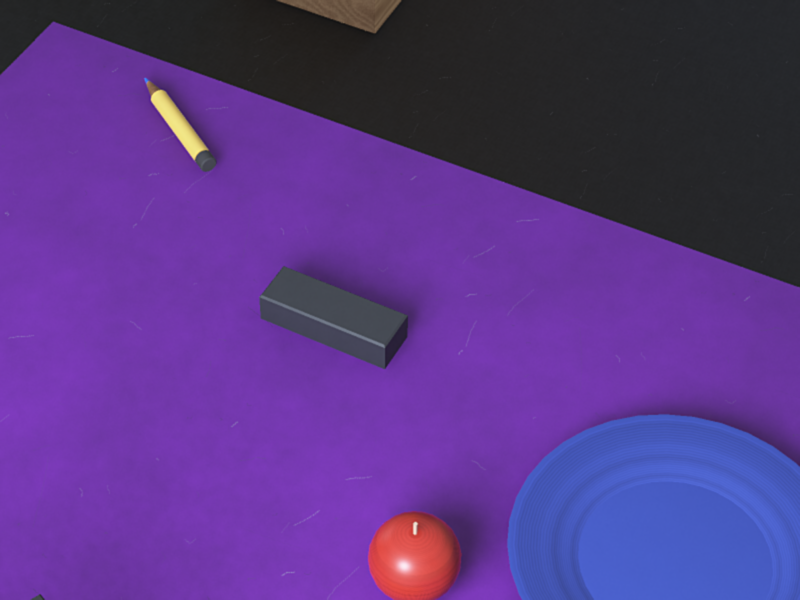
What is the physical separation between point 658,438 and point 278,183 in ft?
1.260

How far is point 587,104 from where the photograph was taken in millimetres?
2716

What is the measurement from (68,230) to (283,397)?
0.789 feet

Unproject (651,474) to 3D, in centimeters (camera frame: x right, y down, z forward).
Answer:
(17.4, 12.1, 131.5)

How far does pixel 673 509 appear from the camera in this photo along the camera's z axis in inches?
51.06

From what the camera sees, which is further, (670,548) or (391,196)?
(391,196)

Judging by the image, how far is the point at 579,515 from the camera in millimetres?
1290

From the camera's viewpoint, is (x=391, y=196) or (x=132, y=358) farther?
(x=391, y=196)

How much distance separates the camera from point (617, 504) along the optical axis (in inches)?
51.16

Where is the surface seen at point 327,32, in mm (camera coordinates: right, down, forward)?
(-108, -397, 2818)

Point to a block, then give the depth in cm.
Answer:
[334, 317], 138.2 cm

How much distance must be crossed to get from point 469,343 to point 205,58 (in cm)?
146.8

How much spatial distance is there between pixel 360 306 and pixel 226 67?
1435mm

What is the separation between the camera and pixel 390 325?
1.377 metres

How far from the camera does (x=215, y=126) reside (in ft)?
5.108

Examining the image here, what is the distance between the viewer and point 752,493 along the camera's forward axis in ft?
4.269

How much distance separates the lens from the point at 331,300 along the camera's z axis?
1.393 meters

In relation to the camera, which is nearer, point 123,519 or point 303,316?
point 123,519
